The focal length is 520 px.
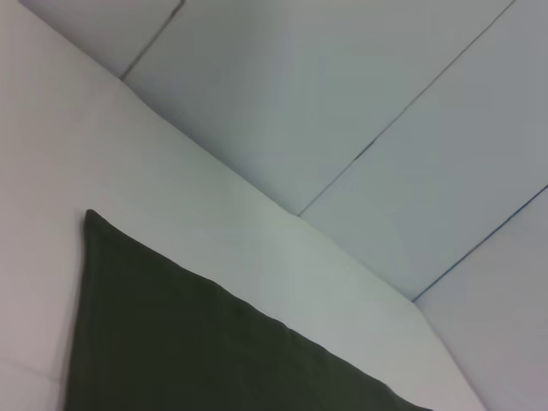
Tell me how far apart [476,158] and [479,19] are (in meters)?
0.256

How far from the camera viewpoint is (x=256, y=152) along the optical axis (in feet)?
2.887

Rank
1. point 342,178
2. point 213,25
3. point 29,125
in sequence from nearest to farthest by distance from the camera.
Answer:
point 29,125 → point 213,25 → point 342,178

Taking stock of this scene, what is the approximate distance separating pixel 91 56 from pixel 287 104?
30.3 centimetres

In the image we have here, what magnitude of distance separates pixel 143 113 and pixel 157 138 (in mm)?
60

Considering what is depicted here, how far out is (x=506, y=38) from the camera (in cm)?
85.4

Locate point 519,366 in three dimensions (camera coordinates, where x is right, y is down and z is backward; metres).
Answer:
(0.434, 0.273, -0.911)

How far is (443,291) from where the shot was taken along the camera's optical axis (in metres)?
1.090

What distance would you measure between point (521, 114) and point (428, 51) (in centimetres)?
23.4

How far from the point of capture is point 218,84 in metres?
0.809

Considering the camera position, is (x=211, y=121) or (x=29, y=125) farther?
(x=211, y=121)

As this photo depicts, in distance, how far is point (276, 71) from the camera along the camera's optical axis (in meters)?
0.814

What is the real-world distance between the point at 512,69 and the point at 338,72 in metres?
0.305

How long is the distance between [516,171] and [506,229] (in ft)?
0.406

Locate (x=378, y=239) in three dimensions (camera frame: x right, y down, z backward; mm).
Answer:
(216, 60, -1025)

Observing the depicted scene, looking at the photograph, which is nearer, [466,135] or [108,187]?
[108,187]

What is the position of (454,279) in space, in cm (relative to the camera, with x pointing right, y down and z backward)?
(38.5, 14.7, -108.6)

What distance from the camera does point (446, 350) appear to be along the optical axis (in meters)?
1.019

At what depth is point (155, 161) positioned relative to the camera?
64.7cm

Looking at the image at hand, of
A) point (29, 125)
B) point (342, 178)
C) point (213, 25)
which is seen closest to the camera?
point (29, 125)

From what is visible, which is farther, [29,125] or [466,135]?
[466,135]

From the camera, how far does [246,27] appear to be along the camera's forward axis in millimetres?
770

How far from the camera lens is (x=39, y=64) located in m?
0.608
